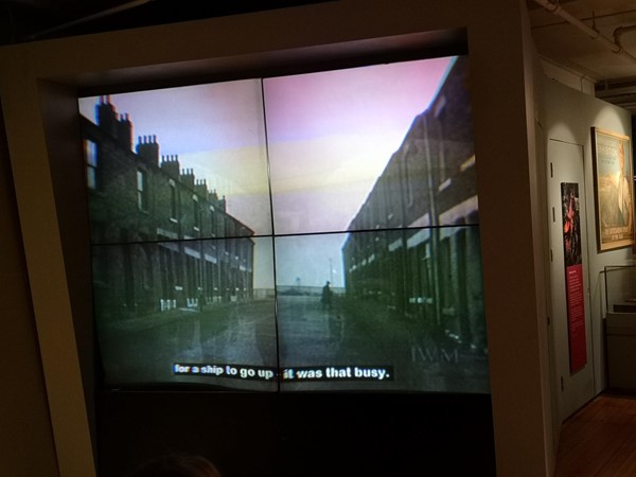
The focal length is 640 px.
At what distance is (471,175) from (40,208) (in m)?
3.00

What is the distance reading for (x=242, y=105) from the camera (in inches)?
181

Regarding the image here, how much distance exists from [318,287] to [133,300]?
145 cm

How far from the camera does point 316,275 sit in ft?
15.0

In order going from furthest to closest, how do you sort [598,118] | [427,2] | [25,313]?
[598,118] → [25,313] → [427,2]

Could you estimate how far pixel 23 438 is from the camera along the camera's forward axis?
455cm

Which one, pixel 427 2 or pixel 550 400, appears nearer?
pixel 427 2

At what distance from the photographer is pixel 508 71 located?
3.83m

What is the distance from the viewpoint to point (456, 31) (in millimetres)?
3973

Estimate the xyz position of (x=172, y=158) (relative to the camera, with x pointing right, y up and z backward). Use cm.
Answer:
(-108, 60, -476)

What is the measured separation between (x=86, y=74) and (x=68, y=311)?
1688mm

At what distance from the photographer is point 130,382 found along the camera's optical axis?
16.0 ft

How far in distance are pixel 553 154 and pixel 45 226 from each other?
14.4ft

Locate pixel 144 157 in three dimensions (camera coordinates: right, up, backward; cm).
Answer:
(-130, 61, -481)

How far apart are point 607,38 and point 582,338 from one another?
116 inches

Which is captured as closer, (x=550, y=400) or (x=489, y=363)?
(x=489, y=363)

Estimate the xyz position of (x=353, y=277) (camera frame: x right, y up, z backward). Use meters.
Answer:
(0.25, -0.28, -4.55)

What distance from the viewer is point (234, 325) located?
15.5 ft

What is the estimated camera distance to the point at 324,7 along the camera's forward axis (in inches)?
158

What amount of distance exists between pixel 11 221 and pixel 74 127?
831 millimetres

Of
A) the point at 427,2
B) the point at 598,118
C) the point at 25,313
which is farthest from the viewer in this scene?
the point at 598,118

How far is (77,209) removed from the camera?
4.82m
